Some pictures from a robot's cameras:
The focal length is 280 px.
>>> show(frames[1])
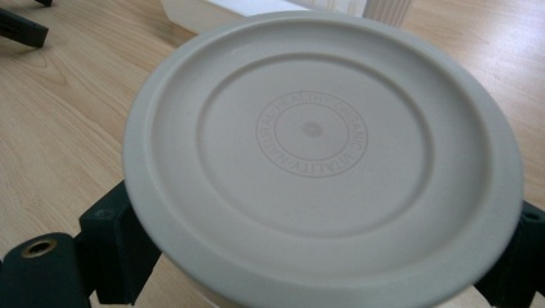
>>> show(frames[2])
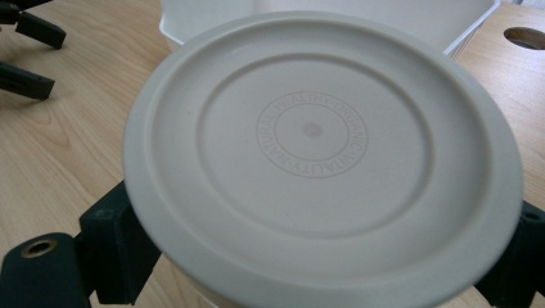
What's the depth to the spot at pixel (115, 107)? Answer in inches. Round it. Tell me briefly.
10 inches or so.
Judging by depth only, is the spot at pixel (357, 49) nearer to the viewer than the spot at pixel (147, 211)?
nope
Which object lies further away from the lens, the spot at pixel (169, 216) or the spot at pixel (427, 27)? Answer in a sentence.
It's the spot at pixel (427, 27).
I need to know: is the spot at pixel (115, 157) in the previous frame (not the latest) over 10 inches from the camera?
nope
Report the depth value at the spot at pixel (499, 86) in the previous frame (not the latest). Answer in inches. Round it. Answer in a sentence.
It's 9 inches away.
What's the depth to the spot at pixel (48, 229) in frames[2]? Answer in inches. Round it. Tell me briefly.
Maybe 7 inches.
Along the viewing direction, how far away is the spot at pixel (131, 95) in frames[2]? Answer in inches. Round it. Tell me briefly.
11 inches, roughly.
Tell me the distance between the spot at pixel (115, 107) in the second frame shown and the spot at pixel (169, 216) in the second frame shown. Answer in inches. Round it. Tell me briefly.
~9 inches
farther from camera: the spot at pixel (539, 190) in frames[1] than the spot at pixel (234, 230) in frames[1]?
yep
